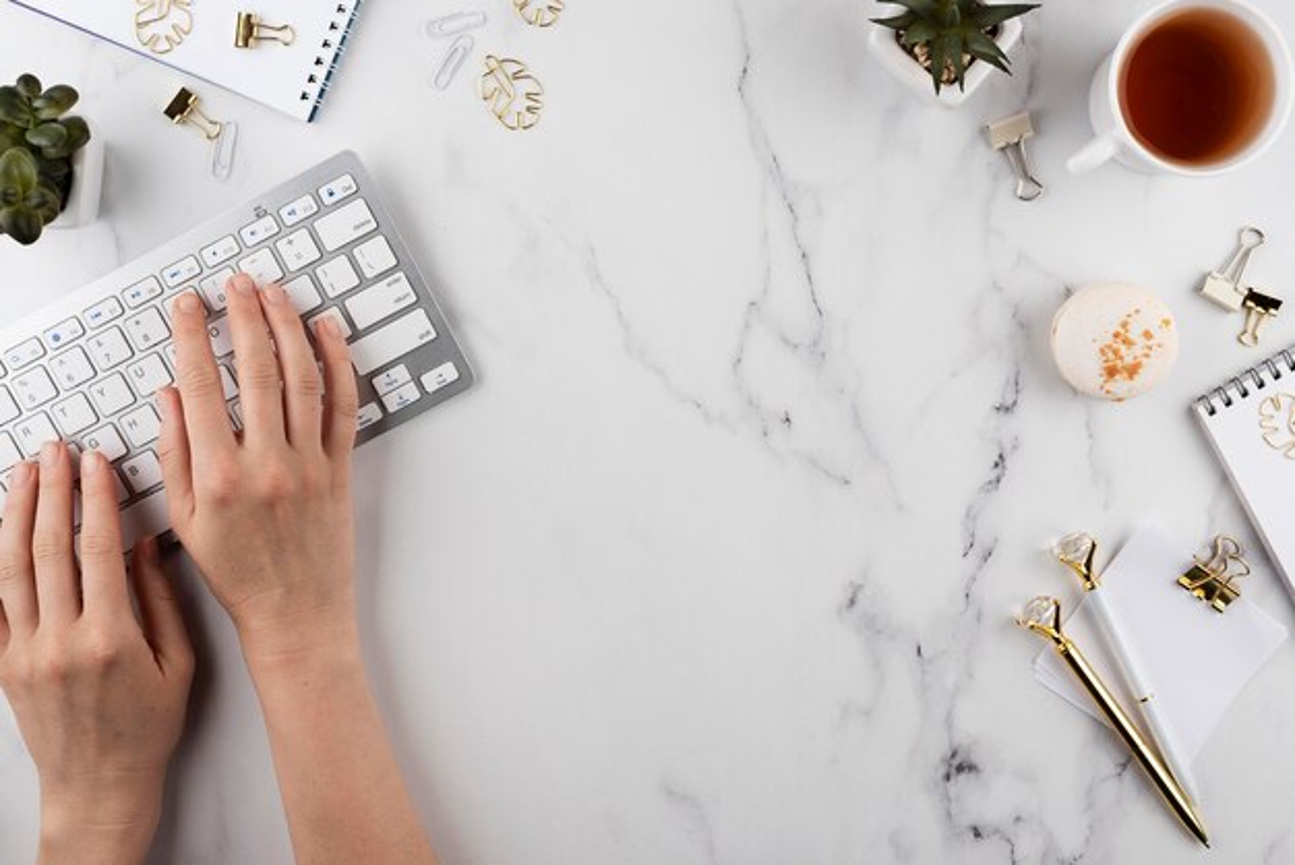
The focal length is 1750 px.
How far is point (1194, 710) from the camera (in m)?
0.726
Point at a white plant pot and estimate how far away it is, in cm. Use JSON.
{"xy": [923, 77], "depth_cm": 68.7}
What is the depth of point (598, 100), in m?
0.717
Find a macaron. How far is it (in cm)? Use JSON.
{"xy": [1113, 340], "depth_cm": 69.7}
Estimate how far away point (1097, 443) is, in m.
0.726
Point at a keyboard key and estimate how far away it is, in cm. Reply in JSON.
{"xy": [392, 342], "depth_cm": 70.0}
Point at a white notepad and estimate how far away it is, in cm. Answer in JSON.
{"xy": [1167, 642], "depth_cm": 72.5}
